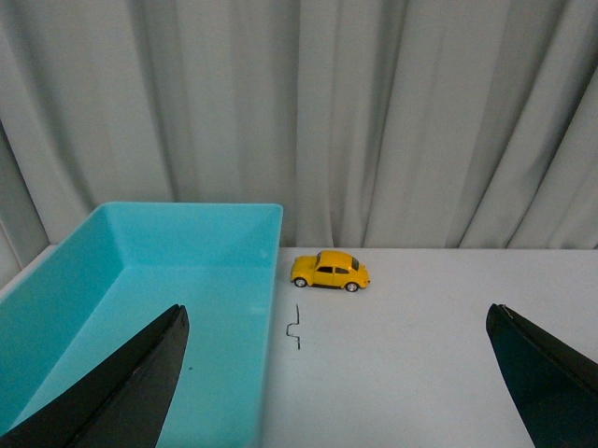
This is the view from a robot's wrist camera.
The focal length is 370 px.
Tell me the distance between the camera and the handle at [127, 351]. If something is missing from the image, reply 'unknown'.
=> unknown
Estimate the distance from the camera to the teal box at [149, 271]. If something is missing from the image, reply 'unknown'.
=> approximately 532 mm
